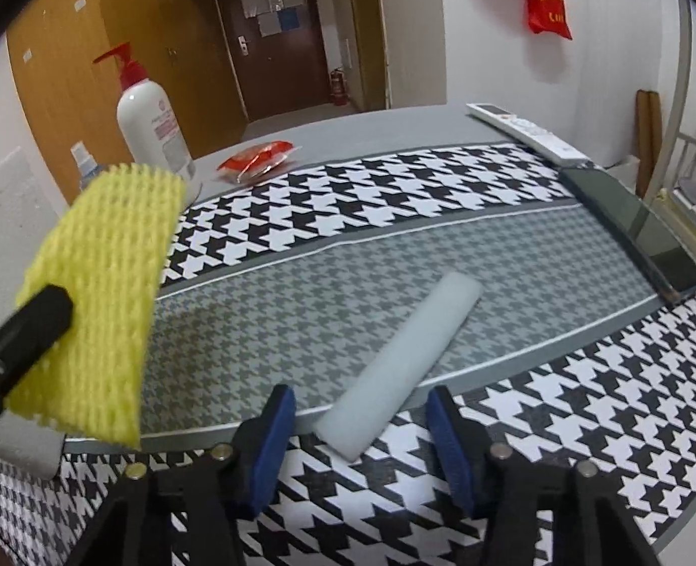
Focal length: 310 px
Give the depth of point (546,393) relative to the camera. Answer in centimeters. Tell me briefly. Point (546,393) appears at a camera distance of 11.3 centimeters.
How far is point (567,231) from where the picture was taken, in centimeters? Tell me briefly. Relative to the camera, point (567,231) sits at a depth of 18.4 centimeters.
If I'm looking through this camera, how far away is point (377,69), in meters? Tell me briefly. The range from the camera to point (377,69) is 2.139 meters.
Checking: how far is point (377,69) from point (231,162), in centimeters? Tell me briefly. Point (231,162) lies at a distance from point (377,69) of about 252.3 centimeters.
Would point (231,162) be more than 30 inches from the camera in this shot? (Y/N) N
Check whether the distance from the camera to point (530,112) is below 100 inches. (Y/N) Y
